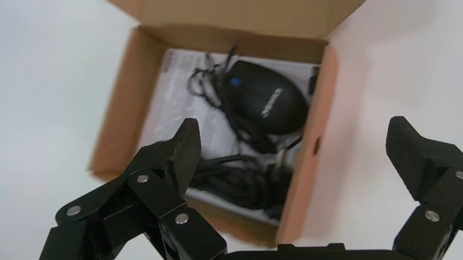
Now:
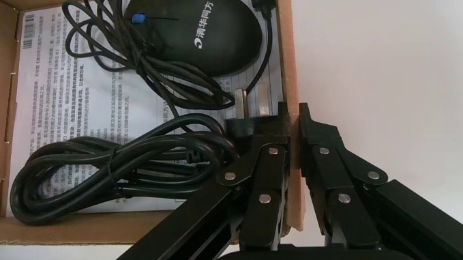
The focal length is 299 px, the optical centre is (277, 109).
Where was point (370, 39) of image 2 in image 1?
[423, 89]
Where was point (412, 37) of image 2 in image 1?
out of view
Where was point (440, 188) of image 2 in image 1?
out of view
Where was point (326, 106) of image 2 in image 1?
[372, 168]
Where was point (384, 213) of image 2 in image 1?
on the gripper
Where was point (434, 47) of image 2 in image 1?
out of view
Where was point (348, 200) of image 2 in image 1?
on the gripper
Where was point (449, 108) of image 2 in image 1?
out of view
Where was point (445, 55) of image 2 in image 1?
out of view
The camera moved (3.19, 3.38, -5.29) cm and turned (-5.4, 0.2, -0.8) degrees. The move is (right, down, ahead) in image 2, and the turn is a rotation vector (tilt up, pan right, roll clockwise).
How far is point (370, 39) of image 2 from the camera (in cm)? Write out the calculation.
Match in image 1: (423, 89)
Lens distortion: small
With the camera's turn undone = (423, 89) rotated by (5.4, -0.2, 0.8) degrees = (424, 63)
Disparity in x = 424 - 370 = 54 px
Pixels from centre = 424 - 277 = 147 px
Depth = (focal length · move right - pixels from centre · move ahead) / disparity = (299 · 3.19 - 147 · (-5.29)) / 54 = (953.81 - (-777.63)) / 54 = 1731.44 / 54 = 32.1 cm
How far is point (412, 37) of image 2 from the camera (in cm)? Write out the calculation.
Match in image 1: out of view, so can't triangulate
Estimated depth ≈ 30.2 cm
